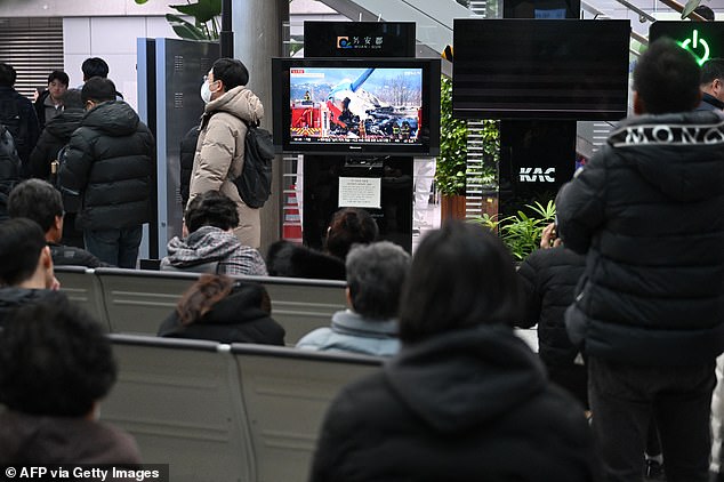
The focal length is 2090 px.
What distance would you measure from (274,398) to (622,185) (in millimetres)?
1270

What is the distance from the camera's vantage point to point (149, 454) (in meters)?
7.07

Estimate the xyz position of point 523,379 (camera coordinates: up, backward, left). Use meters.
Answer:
(-0.23, -3.41, -0.26)

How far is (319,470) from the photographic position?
142 inches

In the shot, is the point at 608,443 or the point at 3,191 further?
the point at 3,191

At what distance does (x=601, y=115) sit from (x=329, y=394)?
797 cm

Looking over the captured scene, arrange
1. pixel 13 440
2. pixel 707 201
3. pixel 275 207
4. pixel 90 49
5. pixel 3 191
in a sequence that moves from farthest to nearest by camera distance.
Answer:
pixel 90 49, pixel 275 207, pixel 3 191, pixel 707 201, pixel 13 440

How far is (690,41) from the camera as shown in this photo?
42.4 ft

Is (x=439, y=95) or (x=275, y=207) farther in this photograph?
(x=275, y=207)

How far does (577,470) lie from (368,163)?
450 inches

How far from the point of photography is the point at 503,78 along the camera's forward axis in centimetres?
1402

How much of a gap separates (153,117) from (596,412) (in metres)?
10.2

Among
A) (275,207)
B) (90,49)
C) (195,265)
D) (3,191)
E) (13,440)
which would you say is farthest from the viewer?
(90,49)

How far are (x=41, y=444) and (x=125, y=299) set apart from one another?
197 inches

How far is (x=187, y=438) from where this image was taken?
22.7ft

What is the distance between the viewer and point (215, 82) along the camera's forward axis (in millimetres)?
13480

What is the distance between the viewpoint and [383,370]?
352 centimetres

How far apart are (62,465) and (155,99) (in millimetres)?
12551

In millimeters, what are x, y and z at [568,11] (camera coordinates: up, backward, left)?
(1644, -15005, -1480)

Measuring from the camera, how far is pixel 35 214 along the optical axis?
868 cm

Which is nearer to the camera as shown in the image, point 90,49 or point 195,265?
point 195,265

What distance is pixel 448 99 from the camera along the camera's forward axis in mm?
20252

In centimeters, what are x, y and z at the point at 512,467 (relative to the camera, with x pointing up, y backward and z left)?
(-37, -340, -24)
